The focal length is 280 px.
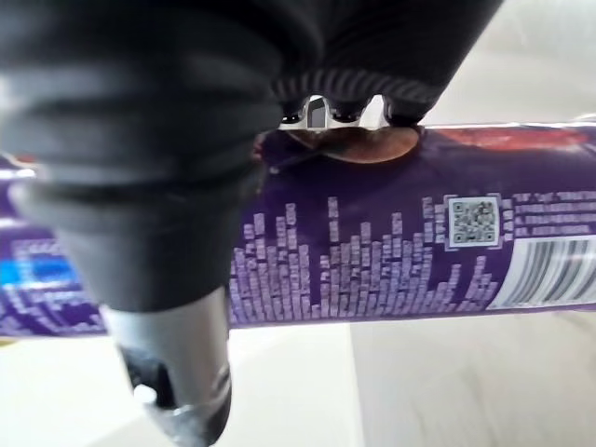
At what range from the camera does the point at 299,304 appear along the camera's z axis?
0.382ft

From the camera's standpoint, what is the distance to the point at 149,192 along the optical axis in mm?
49

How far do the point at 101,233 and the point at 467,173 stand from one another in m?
0.12

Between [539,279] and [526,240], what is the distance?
0.02 meters

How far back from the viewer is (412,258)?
110 millimetres

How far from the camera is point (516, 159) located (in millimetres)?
111

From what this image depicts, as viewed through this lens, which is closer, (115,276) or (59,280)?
(115,276)

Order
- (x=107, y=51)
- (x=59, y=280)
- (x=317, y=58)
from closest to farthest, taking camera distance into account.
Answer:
(x=107, y=51) < (x=317, y=58) < (x=59, y=280)

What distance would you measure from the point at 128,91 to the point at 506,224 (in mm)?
127

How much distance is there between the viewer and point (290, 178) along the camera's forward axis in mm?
107

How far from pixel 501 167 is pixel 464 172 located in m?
0.01

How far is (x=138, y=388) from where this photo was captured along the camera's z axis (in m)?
0.07

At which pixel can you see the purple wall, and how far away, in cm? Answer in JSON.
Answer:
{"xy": [391, 251], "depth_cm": 10.9}

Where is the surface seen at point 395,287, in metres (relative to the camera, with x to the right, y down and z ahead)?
(0.043, 0.022, 0.114)

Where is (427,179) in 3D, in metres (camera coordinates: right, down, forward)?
(0.053, -0.021, 0.109)

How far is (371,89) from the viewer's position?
0.253 feet

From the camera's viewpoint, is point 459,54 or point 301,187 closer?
point 459,54

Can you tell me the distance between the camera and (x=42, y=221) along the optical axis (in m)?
0.05
